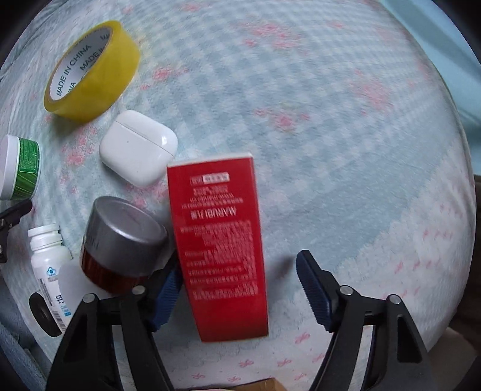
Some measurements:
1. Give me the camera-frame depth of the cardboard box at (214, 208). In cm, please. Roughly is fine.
About 8 centimeters
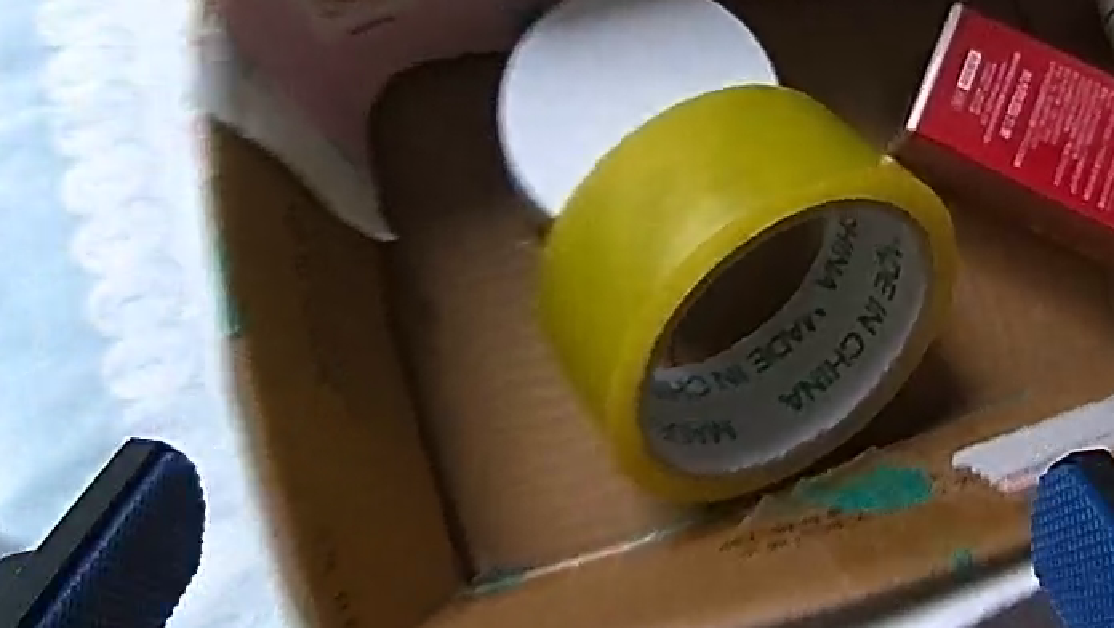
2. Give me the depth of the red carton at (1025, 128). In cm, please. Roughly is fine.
About 25 centimeters
